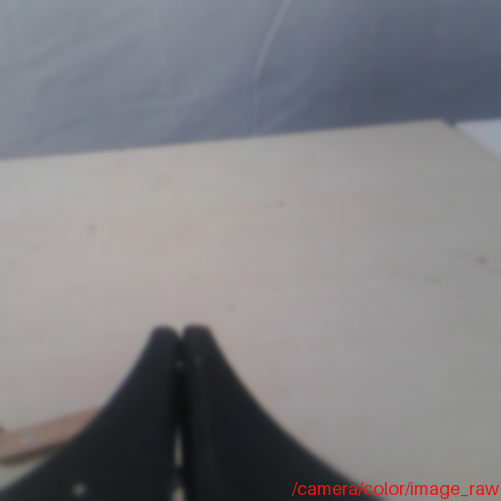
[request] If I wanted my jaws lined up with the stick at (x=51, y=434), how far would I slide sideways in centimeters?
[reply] left by 7.9
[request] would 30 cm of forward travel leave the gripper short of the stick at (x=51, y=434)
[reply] no
